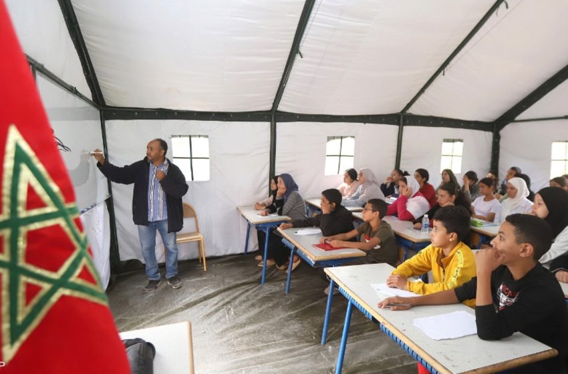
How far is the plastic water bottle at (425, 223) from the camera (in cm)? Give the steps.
Endpoints: (427, 214), (425, 232)
Physical span ≈ 18.8 cm
Apparent span = √((427 - 425)² + (232 - 214)²) = 18 px
Focal length ≈ 310 px
Depth = focal length · physical span / apparent span = 310 · 18.8 / 18 = 323.8 cm
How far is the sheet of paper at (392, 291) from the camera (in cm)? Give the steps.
Endpoints: (373, 284), (411, 296)
Physical span ≈ 22.5 cm
Apparent span = √((411 - 373)² + (296 - 284)²) = 40 px
Depth = focal length · physical span / apparent span = 310 · 22.5 / 40 = 174.4 cm
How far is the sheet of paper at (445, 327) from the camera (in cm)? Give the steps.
Endpoints: (416, 327), (475, 316)
Physical span ≈ 26.4 cm
Apparent span = √((475 - 416)² + (327 - 316)²) = 60 px
Depth = focal length · physical span / apparent span = 310 · 26.4 / 60 = 136.4 cm
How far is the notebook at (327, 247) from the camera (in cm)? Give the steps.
Endpoints: (315, 247), (345, 247)
Physical span ≈ 25.3 cm
Apparent span = 345 - 315 = 30 px
Depth = focal length · physical span / apparent span = 310 · 25.3 / 30 = 261.4 cm
